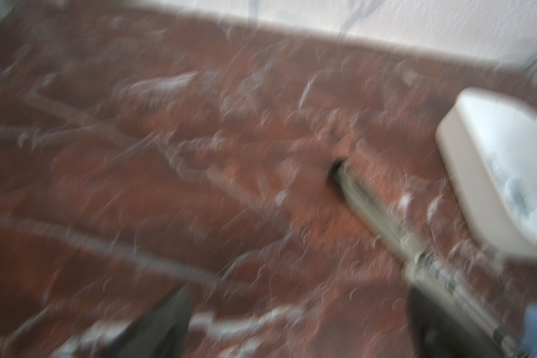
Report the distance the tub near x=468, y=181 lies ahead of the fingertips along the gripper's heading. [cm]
20.5cm
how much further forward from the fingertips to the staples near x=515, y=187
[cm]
24.3cm
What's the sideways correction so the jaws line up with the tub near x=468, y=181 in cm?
24.0cm to the right
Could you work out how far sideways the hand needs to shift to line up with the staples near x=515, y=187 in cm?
35.7cm to the right
